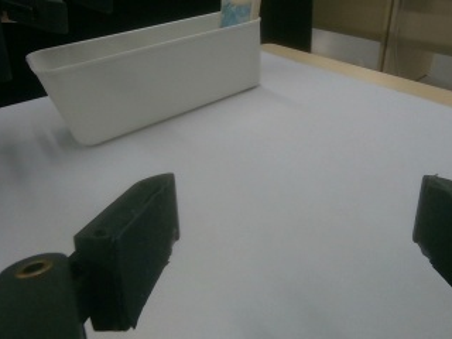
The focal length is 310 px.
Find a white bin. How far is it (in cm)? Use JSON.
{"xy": [126, 79], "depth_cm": 34.2}
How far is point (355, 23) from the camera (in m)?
1.797
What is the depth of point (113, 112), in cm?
35.1
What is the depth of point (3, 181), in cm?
31.6
